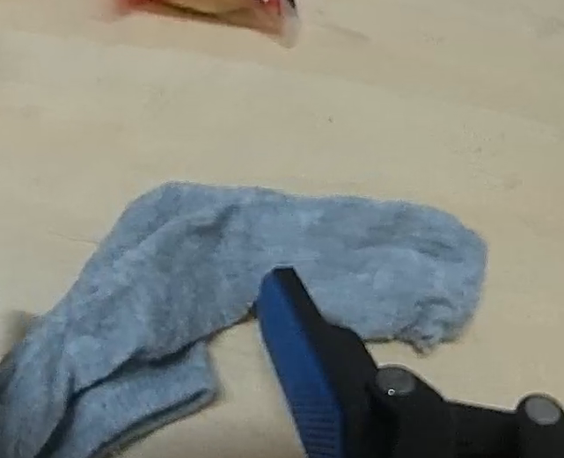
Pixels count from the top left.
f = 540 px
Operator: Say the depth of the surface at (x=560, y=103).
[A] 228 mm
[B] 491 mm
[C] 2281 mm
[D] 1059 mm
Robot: [A]
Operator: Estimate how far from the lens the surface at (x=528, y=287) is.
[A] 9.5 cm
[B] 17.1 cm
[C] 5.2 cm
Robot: [B]
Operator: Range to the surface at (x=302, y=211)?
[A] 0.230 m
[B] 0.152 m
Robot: [B]
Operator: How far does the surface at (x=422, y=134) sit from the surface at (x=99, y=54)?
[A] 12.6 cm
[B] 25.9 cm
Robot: [A]
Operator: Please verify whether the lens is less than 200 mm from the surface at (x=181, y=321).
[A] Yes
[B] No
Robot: [A]
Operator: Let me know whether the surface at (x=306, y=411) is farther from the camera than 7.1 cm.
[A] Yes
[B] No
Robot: [A]
